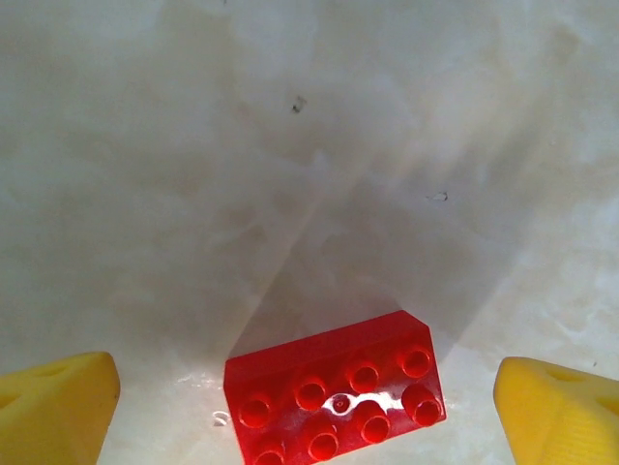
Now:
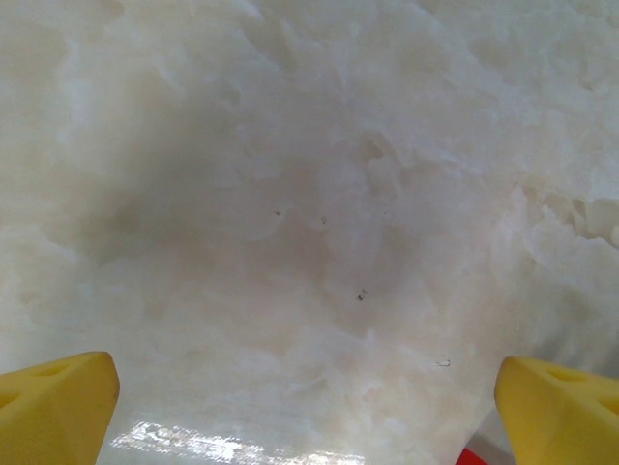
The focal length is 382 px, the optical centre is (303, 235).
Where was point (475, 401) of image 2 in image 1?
[492, 247]
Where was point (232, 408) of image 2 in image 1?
[134, 269]
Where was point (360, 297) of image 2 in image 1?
[296, 109]
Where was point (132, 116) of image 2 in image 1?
out of view
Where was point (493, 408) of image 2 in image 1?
[522, 256]
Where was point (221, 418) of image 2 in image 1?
[122, 283]
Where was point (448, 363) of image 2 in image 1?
[444, 196]
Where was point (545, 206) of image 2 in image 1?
out of view
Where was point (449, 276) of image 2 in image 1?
[432, 70]
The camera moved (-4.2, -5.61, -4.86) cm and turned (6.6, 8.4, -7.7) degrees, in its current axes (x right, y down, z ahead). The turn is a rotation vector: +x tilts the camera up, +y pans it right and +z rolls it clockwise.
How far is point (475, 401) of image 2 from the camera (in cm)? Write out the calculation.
In image 1: (492, 247)
Lens distortion: small
With the camera's turn undone = (492, 247) rotated by (-6.6, -8.4, 7.7) degrees = (423, 310)
Parallax in y = 310 − 401 = -91 px
Pixels from centre = 310 − 235 = 75 px
Depth = (focal length × move down − pixels from centre × move ahead) ÷ parallax = (382 × (-5.61) − 75 × (-4.86)) ÷ (-91) = (-2143.02 − (-364.5)) ÷ (-91) = -1778.52 ÷ (-91) = 19.5 cm
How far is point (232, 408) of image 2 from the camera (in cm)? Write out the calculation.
In image 1: (134, 269)
Lens distortion: small
With the camera's turn undone = (134, 269) rotated by (-6.6, -8.4, 7.7) degrees = (52, 289)
Parallax in x = 52 − 232 = -180 px
Pixels from centre = 52 − 303 = -251 px
Depth = (focal length × move right − pixels from centre × move ahead) ÷ parallax = (382 × (-4.2) − (-251) × (-4.86)) ÷ (-180) = (-1604.4 − 1219.86) ÷ (-180) = -2824.26 ÷ (-180) = 15.7 cm
